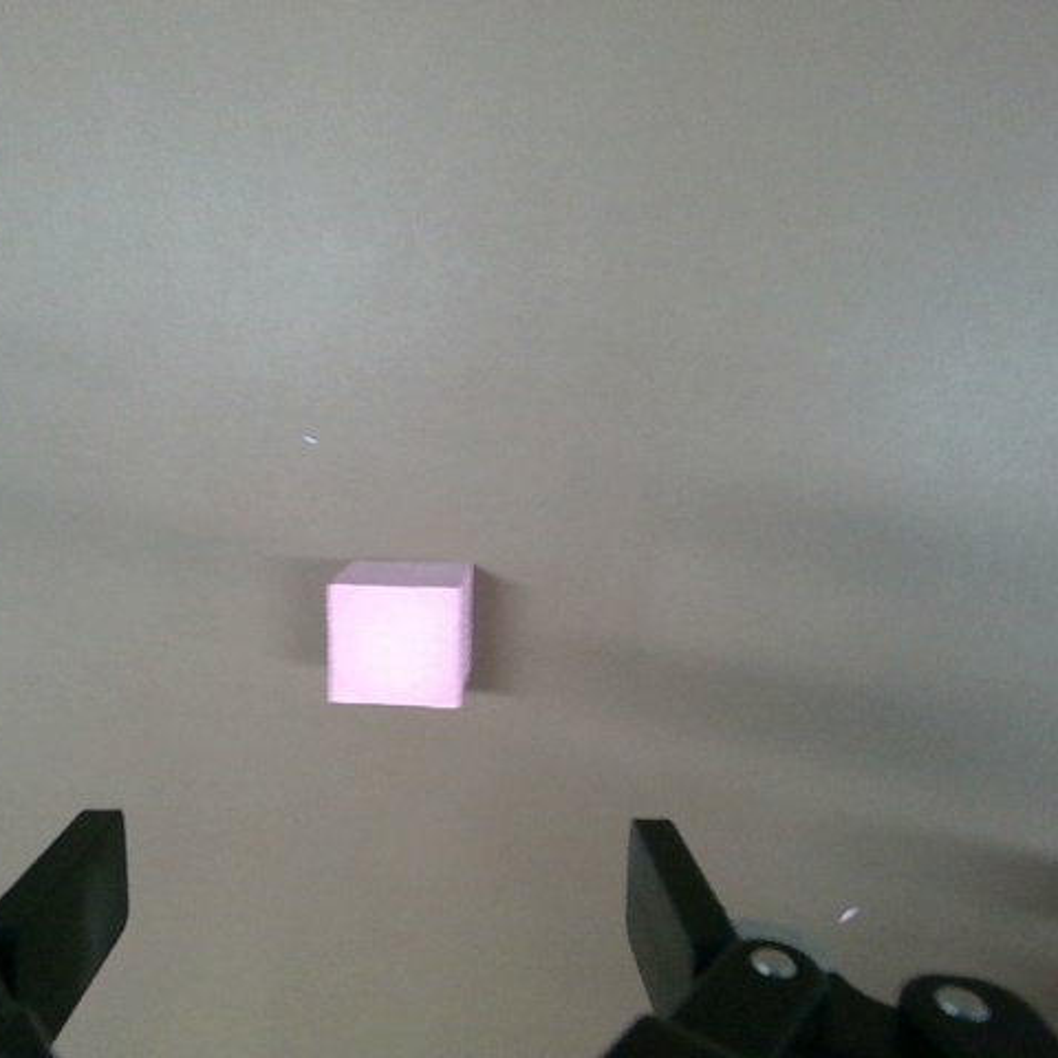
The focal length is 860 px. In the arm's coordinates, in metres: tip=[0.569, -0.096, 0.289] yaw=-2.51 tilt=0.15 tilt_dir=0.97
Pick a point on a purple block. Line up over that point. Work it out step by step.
Purple block: at (397, 616)
Spot straight below the gripper: (494, 578)
Gap right in the image ≈ -0.041 m
Gap up in the image ≈ -0.008 m
Image right, in the arm's axes = (cos(yaw), sin(yaw)) = (cos(-2.51), sin(-2.51)) = (-0.807, -0.590)
Image up, in the arm's axes = (-sin(yaw), cos(yaw)) = (0.590, -0.807)
Move = gap right × image right + gap up × image up = -0.041 × (-0.807, -0.590) + (-0.008) × (0.590, -0.807) = (0.028, 0.031) m
Target = tip + move = (0.569, -0.096) + (0.028, 0.031) = (0.597, -0.065) m
Distance to move = √(0.028² + 0.031²) = 0.042 m
Lined up to begin with (within 0.02 m)? 0.042 ≥ 0.02, so no
